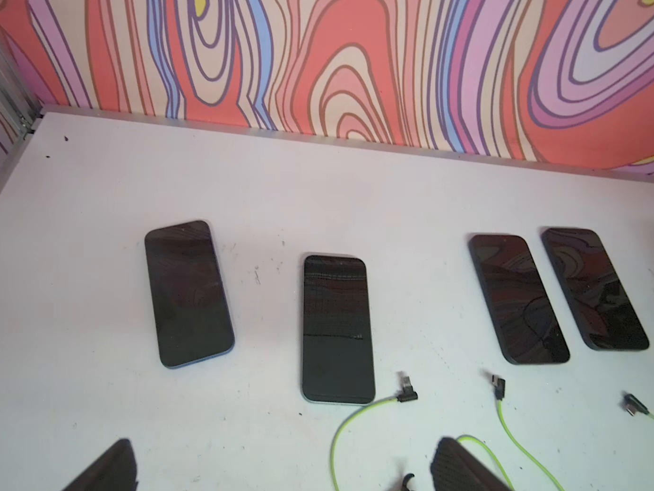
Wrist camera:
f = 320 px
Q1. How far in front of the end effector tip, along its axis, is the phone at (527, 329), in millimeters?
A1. 219 millimeters.

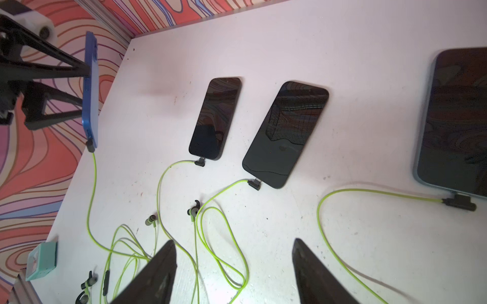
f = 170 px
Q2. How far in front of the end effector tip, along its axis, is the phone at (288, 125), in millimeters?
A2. 181 millimeters.

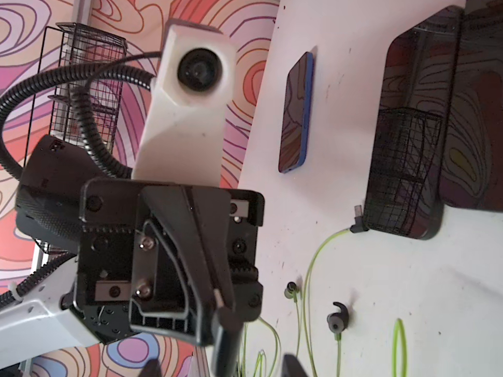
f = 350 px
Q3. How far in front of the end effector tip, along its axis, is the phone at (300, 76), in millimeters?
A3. 429 millimeters.

